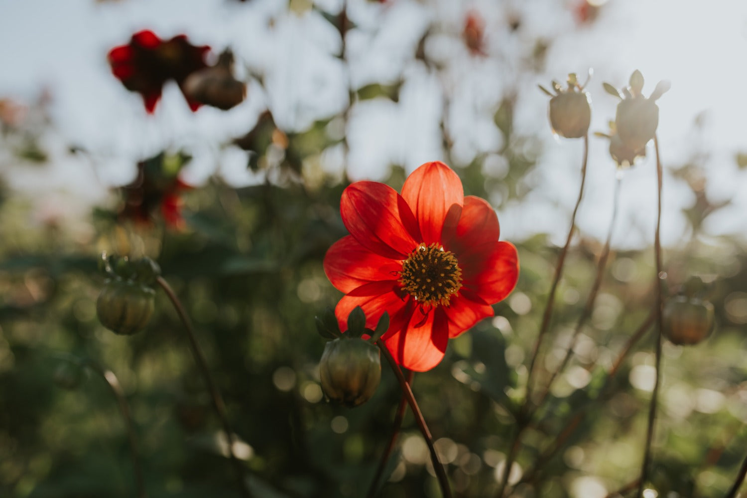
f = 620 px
measured distance the curving stem near x=660, y=320 to point x=121, y=322 - 20 cm
the red petal near x=433, y=197 range from camera - 22 cm
farther target (the flower disc florets, the seed pod near x=349, y=370) - the flower disc florets
the red dahlia flower near x=420, y=261 camera range - 23 cm
the curving stem near x=660, y=320 or point x=226, y=96 in front - the curving stem near x=660, y=320
camera depth of the dahlia stem near x=557, y=272 - 25 cm
